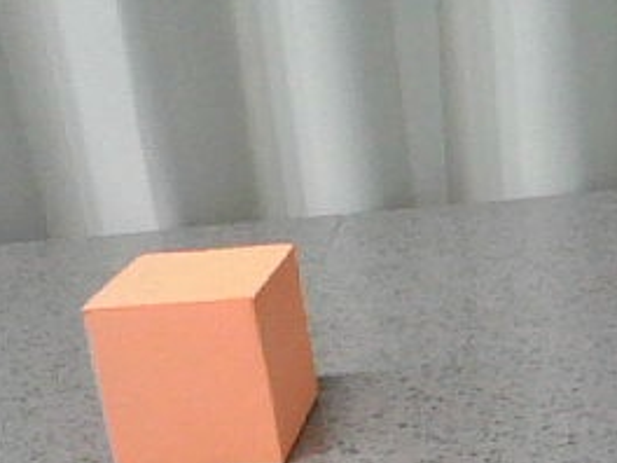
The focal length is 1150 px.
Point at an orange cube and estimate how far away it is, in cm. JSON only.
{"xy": [202, 351], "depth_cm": 38.5}
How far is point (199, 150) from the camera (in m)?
0.725
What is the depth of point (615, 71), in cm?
69.4
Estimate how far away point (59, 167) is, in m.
0.741
